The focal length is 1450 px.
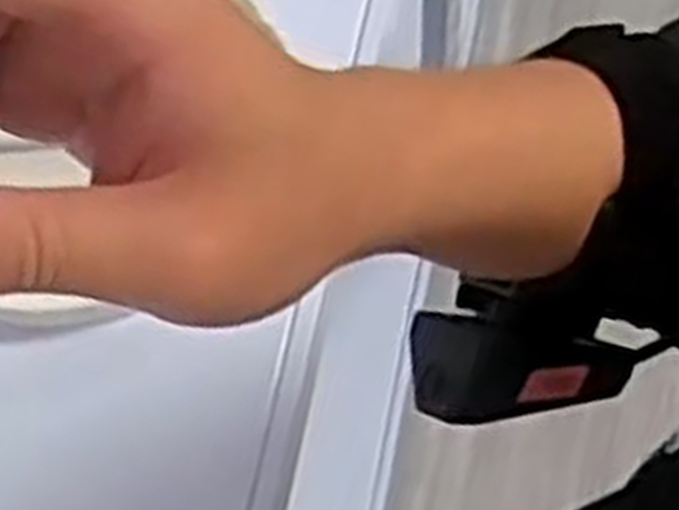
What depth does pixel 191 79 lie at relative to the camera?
0.301 metres

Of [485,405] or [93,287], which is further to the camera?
[485,405]

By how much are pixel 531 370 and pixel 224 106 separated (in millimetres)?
166

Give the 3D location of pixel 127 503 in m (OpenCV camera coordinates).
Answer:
(-0.107, 0.125, 0.754)

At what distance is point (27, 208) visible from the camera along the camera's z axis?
298 mm

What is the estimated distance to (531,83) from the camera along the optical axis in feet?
1.291

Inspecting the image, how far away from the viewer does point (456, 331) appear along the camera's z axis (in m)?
0.427

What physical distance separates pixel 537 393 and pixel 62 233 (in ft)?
0.609

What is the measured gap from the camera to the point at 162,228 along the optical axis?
0.304m

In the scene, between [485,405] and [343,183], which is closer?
[343,183]

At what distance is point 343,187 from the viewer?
0.330 meters

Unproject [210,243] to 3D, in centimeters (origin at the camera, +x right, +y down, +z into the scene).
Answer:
(-2.7, -0.3, 30.9)

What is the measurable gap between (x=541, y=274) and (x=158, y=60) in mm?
152

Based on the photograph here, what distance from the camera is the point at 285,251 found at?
32.4cm

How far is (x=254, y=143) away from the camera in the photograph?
0.309 m

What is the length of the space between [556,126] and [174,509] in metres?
0.434

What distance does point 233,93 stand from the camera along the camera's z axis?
30.7 centimetres

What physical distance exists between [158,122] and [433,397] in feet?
0.519

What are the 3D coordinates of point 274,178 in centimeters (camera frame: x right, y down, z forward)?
(-1.4, -1.7, 31.5)

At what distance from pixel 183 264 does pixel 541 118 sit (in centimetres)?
11.9
